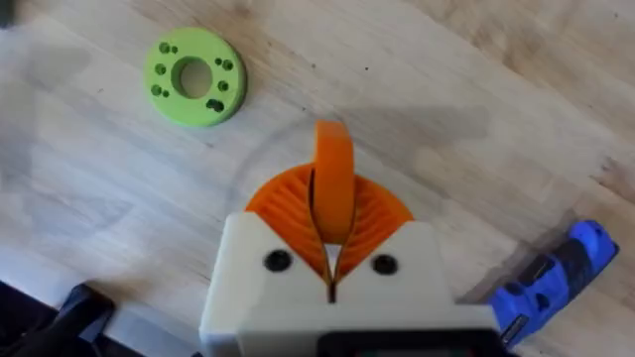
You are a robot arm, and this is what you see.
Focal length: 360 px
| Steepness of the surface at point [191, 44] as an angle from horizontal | 0° |
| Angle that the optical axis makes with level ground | 80° |
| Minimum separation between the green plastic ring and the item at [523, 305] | 11.8 inches |
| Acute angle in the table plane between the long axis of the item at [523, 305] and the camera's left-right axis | 43° |
